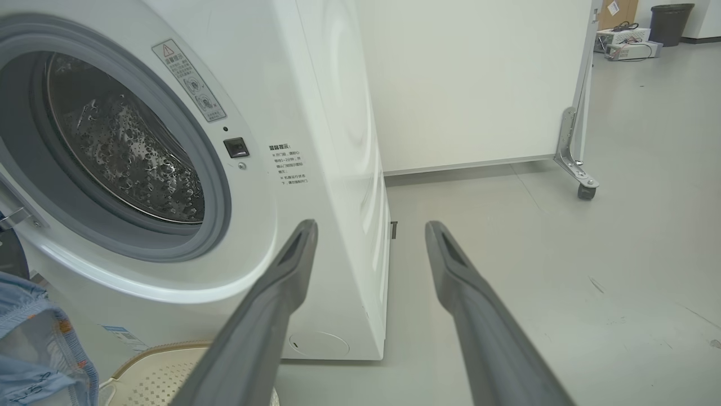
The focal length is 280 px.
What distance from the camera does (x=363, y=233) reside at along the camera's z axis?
0.436 meters

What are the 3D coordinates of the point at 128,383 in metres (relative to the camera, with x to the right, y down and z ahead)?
(-0.395, 0.316, 0.457)

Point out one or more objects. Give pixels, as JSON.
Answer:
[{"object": "bin", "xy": [670, 23]}]

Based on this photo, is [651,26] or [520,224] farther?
[651,26]

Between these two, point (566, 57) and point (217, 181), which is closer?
point (217, 181)

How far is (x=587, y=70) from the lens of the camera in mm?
749

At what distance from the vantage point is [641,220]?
0.684 metres

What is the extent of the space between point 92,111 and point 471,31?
856 mm

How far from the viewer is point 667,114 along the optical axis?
1.093 metres

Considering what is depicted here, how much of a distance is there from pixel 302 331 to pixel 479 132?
29.32 inches

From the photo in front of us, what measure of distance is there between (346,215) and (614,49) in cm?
261.6

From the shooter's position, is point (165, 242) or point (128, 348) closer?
point (165, 242)

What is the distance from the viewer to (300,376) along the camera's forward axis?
533 mm

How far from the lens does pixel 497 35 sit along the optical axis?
2.324ft

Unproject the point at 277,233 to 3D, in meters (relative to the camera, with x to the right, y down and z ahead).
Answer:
(-0.097, 0.040, 0.336)

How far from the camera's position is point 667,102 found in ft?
3.883

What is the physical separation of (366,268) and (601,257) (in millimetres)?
578

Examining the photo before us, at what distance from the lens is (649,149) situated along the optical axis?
920 millimetres
